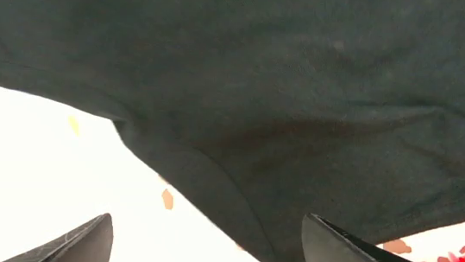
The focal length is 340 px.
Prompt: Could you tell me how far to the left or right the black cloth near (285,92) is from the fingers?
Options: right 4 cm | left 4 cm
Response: right 4 cm

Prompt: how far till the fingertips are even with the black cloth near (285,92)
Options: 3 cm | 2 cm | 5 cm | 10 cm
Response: 5 cm

